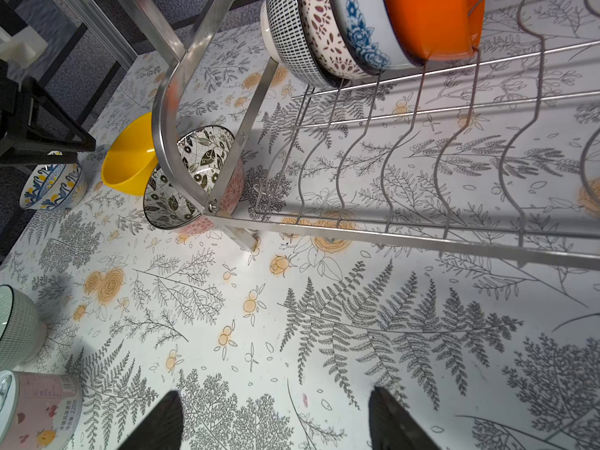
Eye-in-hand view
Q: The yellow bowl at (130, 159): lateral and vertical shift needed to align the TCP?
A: Needs 20.7 cm left and 1.6 cm up to point at the yellow bowl at (130, 159).
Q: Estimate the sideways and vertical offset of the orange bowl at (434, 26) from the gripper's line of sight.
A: That's 10.0 cm right and 12.6 cm up.
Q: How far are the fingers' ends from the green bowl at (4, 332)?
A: It measures 37.0 cm.
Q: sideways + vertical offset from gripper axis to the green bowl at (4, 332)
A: The sideways and vertical offset from the gripper's axis to the green bowl at (4, 332) is 30.2 cm left and 12.9 cm down.
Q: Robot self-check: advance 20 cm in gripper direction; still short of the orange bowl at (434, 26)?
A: no
